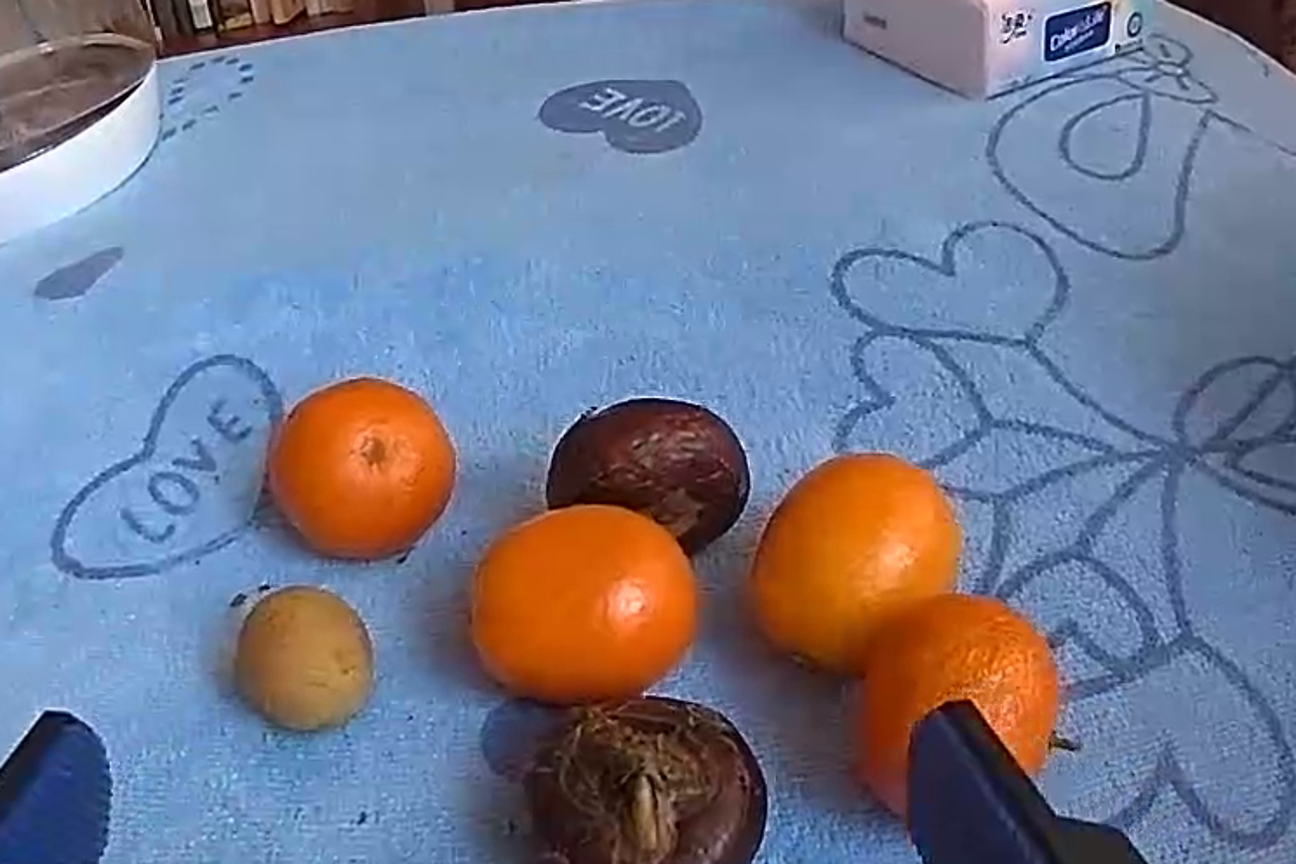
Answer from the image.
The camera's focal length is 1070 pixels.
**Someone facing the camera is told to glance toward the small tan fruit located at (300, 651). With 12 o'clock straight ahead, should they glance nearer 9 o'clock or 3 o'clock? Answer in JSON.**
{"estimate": "3 o'clock"}

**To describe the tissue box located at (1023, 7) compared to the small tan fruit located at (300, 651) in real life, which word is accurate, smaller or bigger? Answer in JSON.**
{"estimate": "bigger"}

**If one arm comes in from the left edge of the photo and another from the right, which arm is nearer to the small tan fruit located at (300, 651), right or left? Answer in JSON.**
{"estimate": "left"}

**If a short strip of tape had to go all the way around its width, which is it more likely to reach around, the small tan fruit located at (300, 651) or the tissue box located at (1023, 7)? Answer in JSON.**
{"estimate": "the small tan fruit"}

